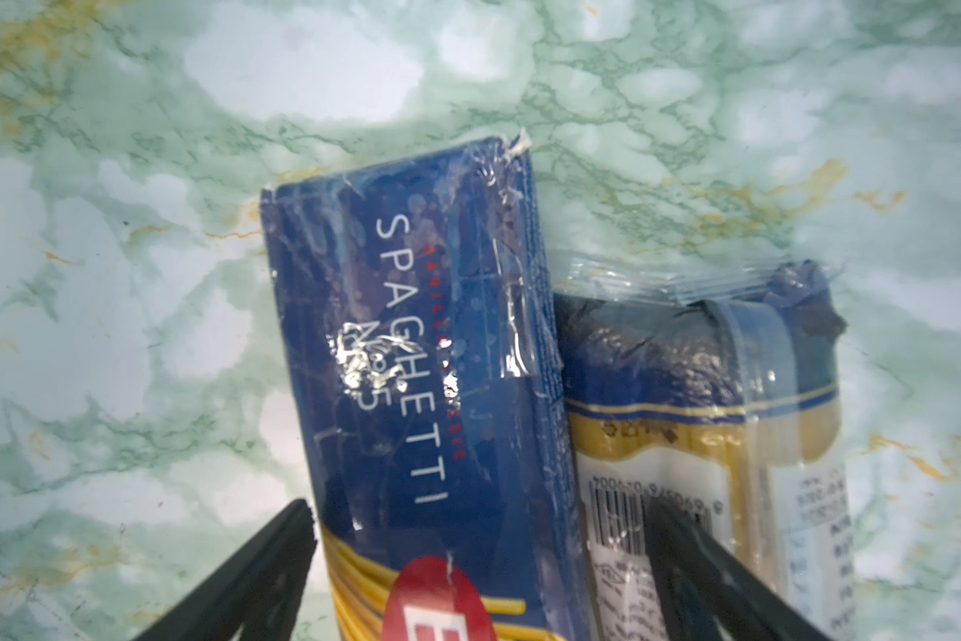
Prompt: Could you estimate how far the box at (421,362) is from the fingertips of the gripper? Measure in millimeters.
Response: 41 millimeters

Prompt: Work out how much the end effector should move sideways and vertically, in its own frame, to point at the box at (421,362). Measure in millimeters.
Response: left by 13 millimeters / up by 36 millimeters

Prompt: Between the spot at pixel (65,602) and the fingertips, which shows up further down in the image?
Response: the spot at pixel (65,602)

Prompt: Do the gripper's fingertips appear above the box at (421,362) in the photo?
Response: no

